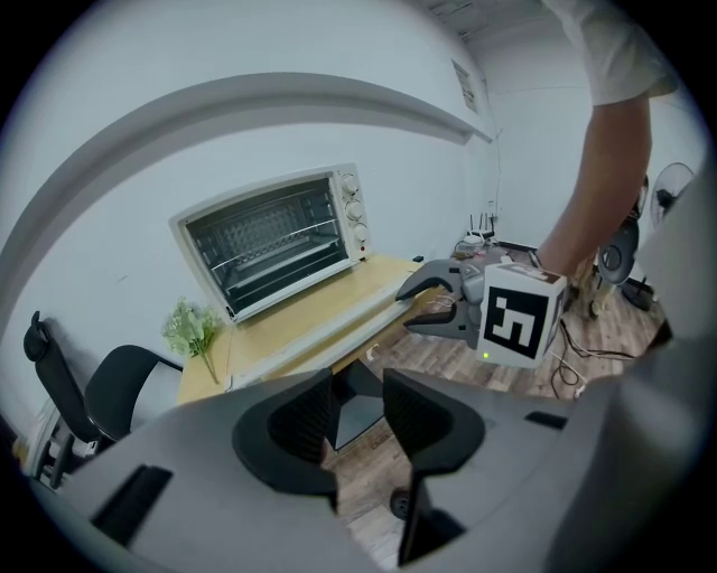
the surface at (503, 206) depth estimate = 167.7 cm.
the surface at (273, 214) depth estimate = 52.1 cm.
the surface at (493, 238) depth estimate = 146.1 cm.
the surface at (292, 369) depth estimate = 20.3 cm.
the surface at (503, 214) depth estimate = 171.8 cm.
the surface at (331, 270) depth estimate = 43.0 cm.
